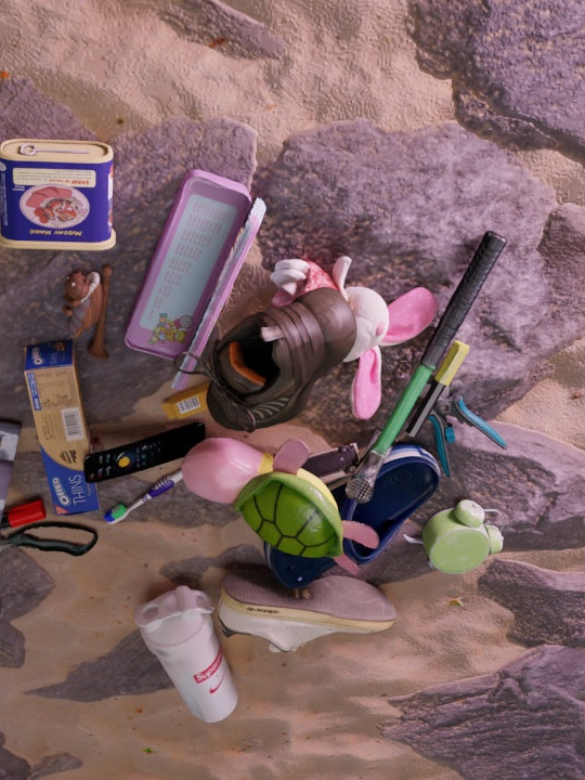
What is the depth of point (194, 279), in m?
0.97
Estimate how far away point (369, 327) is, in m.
1.01
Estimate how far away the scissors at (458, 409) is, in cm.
118.5
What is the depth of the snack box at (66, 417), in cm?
112.9
